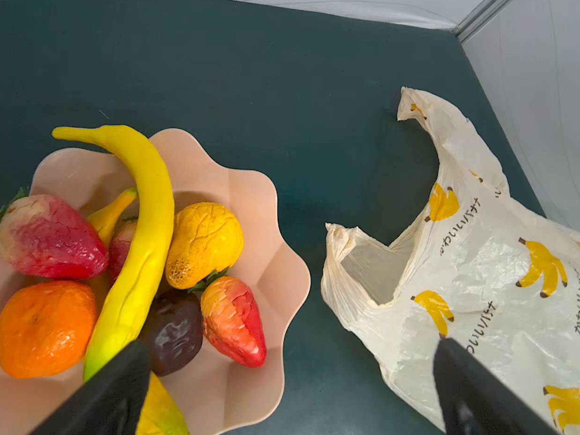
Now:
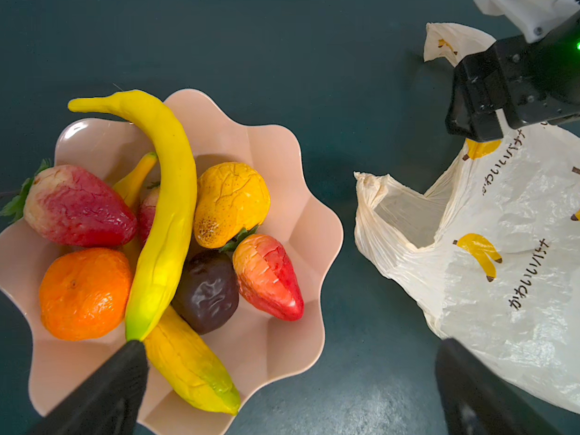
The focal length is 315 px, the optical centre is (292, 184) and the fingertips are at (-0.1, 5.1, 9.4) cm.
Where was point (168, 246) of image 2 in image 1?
[138, 285]
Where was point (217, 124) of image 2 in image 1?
[200, 164]
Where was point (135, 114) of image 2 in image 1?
[120, 148]
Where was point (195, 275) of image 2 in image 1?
[161, 315]
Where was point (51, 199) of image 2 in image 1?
[24, 230]
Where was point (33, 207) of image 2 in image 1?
[4, 236]
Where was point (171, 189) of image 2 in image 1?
[148, 227]
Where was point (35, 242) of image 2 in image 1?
out of view
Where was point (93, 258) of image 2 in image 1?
[60, 292]
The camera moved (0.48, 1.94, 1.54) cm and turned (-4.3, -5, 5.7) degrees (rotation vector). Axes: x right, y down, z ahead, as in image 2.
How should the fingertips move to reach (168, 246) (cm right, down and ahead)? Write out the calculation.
Match in image 1: (138, 285)
Lens distortion: small, but non-square pixels can throw off triangulation
Estimated depth ~ 22.4 cm
Right of the camera ~ -8.9 cm
Down from the camera ~ 4.1 cm
Offset = (right, down, depth) - fingertips = (-8.9, 4.1, 22.4) - (-0.1, 5.1, 9.4) = (-8.8, -1.0, 13.0) cm
Between the fingers? no
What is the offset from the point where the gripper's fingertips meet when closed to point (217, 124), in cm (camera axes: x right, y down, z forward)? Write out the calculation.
Match in image 1: (200, 164)
Lens distortion: small, but non-square pixels can throw off triangulation
Estimated depth ~ 29.7 cm
Right of the camera ~ -7.1 cm
Down from the camera ~ -5.3 cm
Offset = (right, down, depth) - fingertips = (-7.1, -5.3, 29.7) - (-0.1, 5.1, 9.4) = (-7.0, -10.4, 20.3) cm
Between the fingers? no
